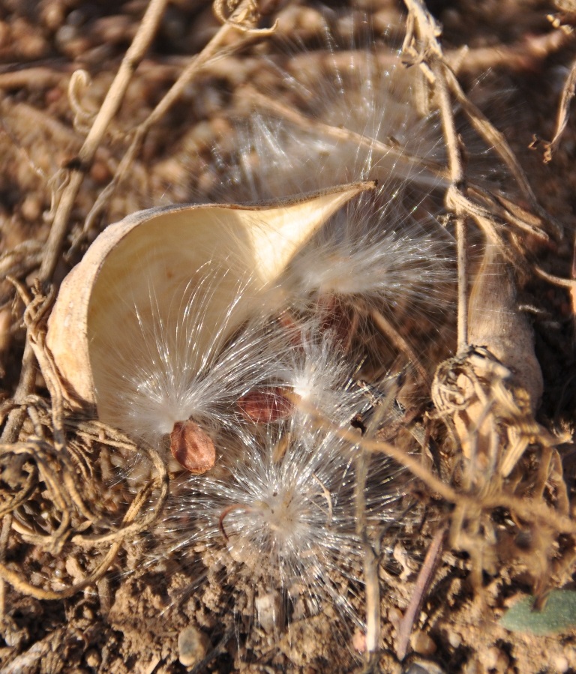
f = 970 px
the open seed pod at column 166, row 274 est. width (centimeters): 1.8
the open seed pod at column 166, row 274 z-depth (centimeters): 12.2
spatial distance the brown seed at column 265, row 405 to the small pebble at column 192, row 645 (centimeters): 3.0
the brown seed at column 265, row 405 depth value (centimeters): 12.2
